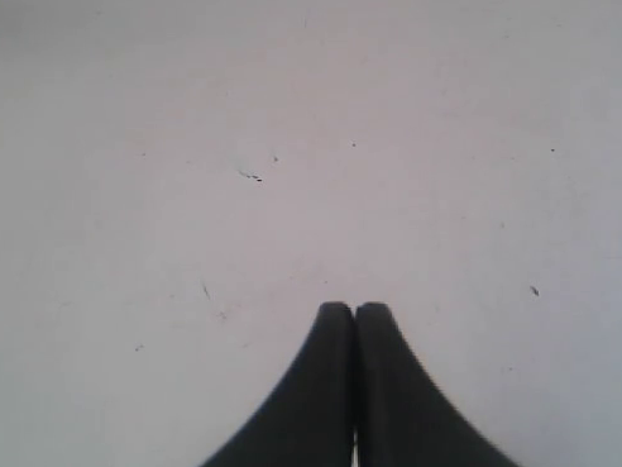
Now find how far the spot at pixel (151,267) is from the spot at pixel (617,3). In m, please.
About 0.318m.
the spot at pixel (58,261) further from lens than the spot at pixel (475,448)
Yes.
What depth does the camera see the spot at pixel (115,234) at, in m?
Approximately 0.309m.
What's the length of the vector from the spot at pixel (106,435) to the spot at pixel (475,448), in m?
roughly 0.199m
Depth reading at the spot at pixel (151,267), in m?
About 0.291m.
